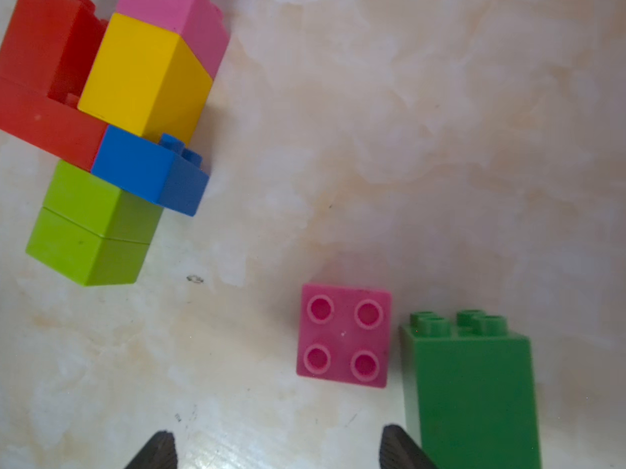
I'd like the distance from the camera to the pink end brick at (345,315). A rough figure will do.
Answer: It's roughly 5 inches from the lens.
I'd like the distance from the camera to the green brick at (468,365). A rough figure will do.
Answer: It's roughly 4 inches from the lens.
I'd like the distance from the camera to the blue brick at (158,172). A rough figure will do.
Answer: It's roughly 5 inches from the lens.
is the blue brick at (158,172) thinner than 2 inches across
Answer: Yep.
